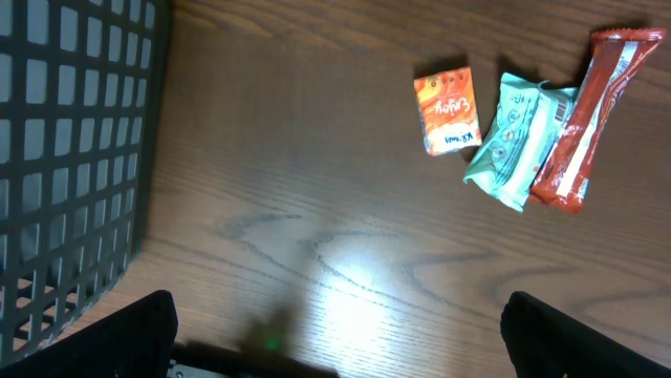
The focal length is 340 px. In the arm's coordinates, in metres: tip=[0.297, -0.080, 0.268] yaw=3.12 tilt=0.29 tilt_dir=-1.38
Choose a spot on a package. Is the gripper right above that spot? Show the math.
Package: pixel (444, 89)
Going straight down, the gripper lands at: (353, 176)
Error right in the image ≈ 0.083 m
Error up in the image ≈ 0.087 m
Image right, in the arm's axes = (cos(yaw), sin(yaw)) = (cos(3.12), sin(3.12)) = (-1.000, 0.022)
Image up, in the arm's axes = (-sin(yaw), cos(yaw)) = (-0.022, -1.000)
Move = error right × image right + error up × image up = 0.083 × (-1.000, 0.022) + 0.087 × (-0.022, -1.000) = (-0.085, -0.085) m
Goal = tip + move = (0.297, -0.080) + (-0.085, -0.085) = (0.212, -0.165) m
Distance to move = √((-0.085)² + (-0.085)²) = 0.120 m
Lined up (within 0.02 m)? 0.120 ≥ 0.02, so no
